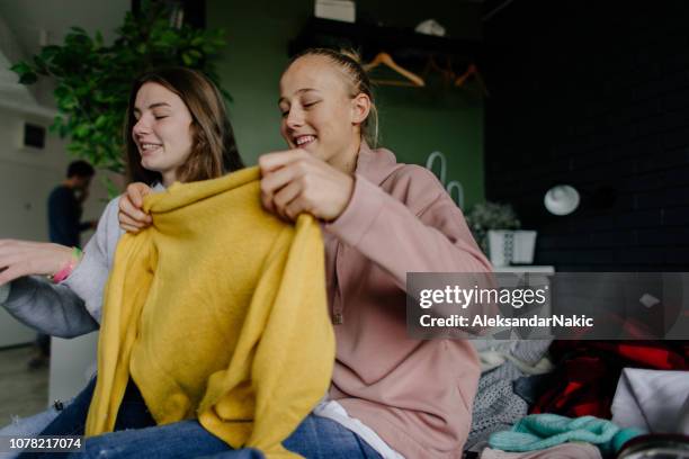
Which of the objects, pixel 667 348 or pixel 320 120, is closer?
pixel 320 120

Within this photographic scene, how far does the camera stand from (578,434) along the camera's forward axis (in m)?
1.20

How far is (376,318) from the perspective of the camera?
84cm

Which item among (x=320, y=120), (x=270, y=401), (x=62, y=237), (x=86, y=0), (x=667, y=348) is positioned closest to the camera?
(x=270, y=401)

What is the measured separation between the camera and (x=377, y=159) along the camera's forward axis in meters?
1.00

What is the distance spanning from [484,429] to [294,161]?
1295 millimetres

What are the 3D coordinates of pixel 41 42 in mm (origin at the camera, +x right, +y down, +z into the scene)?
(-1545, -955, 2660)

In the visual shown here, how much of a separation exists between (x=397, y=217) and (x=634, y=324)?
1.72 metres

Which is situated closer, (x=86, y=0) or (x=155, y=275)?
(x=155, y=275)

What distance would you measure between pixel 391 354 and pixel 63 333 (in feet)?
2.60

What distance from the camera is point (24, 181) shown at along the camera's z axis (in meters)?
5.08

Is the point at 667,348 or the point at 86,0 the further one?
the point at 86,0

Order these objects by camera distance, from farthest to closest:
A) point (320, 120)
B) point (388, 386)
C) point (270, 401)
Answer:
point (320, 120), point (388, 386), point (270, 401)

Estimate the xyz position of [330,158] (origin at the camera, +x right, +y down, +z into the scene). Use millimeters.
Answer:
(-30, -151, 1100)

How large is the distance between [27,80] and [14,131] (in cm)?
194

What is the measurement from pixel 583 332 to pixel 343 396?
1562 mm

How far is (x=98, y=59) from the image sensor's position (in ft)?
8.54

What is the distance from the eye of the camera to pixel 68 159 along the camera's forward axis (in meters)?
5.92

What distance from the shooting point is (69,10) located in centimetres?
338

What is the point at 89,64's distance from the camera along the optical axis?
8.59 feet

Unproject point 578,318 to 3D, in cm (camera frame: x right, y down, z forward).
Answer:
(104, 40, 233)

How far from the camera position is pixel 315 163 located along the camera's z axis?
660 millimetres

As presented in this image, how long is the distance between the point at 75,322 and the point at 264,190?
29.7 inches
